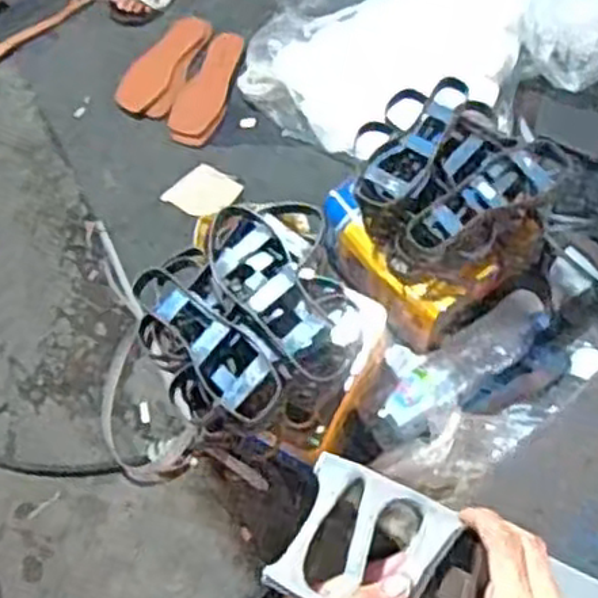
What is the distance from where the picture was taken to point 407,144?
1.234 m

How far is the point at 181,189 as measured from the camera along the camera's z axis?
163.5cm

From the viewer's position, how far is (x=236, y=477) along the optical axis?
143.6 cm

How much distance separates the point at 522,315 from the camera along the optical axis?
1.442 m

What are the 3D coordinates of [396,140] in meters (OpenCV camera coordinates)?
(0.136, -0.222, 1.229)

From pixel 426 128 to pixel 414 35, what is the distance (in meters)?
0.395

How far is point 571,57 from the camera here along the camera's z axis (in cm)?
150.8

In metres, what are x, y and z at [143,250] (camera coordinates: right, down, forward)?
(-0.284, -0.090, 1.603)

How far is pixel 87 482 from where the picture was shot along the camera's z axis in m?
1.462

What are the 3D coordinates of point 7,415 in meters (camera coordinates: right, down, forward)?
(-0.499, 0.198, 1.518)

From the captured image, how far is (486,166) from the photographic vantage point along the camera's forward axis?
48.60 inches

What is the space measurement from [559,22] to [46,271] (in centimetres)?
100.4

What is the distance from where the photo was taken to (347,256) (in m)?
1.365

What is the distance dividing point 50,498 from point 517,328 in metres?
0.804

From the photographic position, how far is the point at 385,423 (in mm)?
1364
